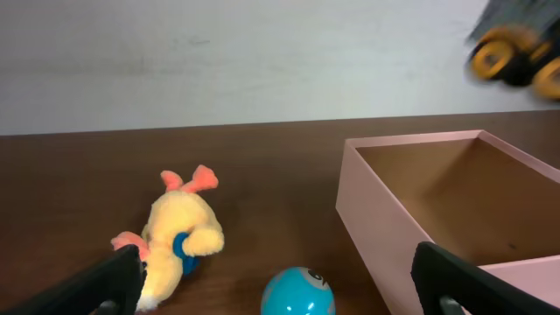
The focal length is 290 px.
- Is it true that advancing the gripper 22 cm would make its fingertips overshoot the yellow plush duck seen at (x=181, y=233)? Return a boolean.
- True
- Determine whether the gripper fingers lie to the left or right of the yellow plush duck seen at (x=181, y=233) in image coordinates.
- Right
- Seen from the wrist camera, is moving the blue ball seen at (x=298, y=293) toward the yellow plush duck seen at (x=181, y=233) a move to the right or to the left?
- Left
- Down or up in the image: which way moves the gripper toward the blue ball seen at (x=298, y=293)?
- Down
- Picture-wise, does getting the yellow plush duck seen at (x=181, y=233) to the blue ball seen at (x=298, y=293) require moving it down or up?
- Down
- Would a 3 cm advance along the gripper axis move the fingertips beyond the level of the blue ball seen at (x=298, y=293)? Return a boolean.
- False
